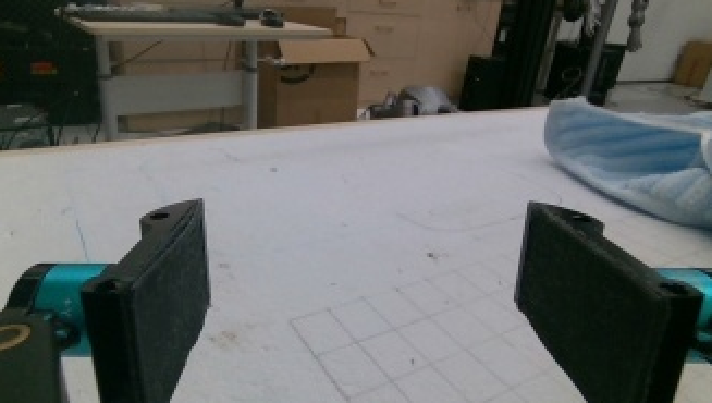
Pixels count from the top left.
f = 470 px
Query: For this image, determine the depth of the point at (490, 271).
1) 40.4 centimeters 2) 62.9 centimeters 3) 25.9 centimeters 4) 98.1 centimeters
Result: 3
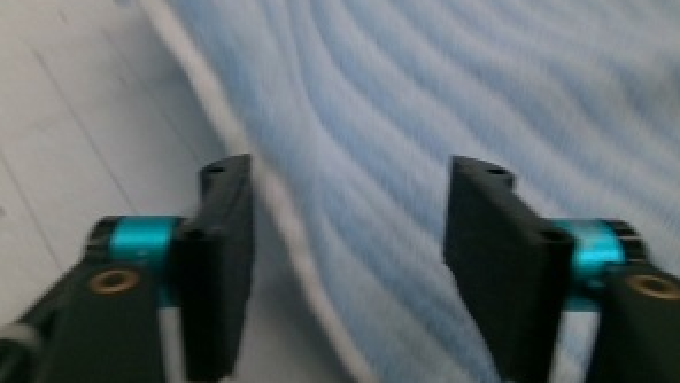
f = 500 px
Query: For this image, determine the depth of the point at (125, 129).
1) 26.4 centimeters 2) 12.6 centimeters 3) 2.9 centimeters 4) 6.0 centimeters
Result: 2
